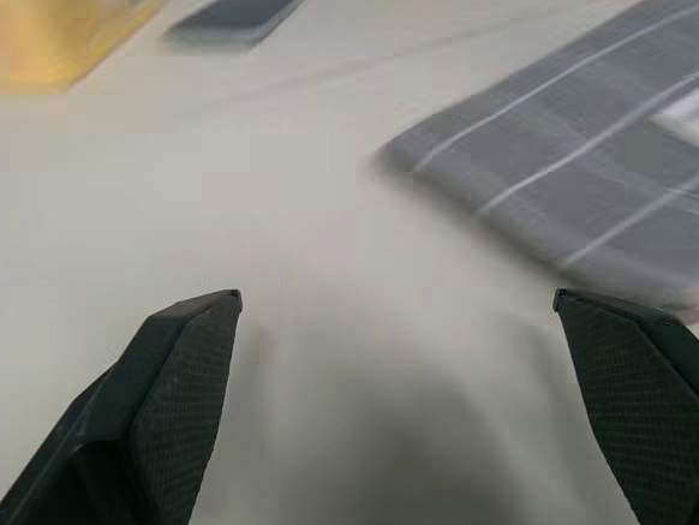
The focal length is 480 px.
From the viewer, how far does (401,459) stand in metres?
0.103

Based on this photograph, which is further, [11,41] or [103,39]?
[103,39]

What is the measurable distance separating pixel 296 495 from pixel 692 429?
7.0 cm

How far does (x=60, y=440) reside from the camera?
5.8 cm

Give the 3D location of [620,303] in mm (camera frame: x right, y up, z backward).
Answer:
(49, -7, -84)

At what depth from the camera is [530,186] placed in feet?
0.571

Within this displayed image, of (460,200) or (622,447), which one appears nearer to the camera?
(622,447)

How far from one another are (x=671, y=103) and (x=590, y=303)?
0.186 metres

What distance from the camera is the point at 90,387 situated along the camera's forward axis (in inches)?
2.56

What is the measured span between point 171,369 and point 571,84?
0.798 ft

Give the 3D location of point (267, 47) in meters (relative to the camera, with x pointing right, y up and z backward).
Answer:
(-0.058, 0.152, -0.335)

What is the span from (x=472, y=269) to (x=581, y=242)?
0.125 ft

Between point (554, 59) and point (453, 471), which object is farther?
point (554, 59)

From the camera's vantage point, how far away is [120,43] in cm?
36.2

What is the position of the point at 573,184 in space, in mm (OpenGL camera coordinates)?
(83, 29, -173)

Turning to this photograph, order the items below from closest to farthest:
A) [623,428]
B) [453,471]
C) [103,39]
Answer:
[623,428]
[453,471]
[103,39]

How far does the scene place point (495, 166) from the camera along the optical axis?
0.185 metres

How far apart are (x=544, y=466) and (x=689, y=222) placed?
0.349ft

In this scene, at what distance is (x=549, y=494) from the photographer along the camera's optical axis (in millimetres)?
92

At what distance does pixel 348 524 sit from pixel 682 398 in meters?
0.063

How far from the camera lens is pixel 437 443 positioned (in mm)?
105

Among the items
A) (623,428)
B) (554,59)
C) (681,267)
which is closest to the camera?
(623,428)

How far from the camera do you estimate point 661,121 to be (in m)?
0.206
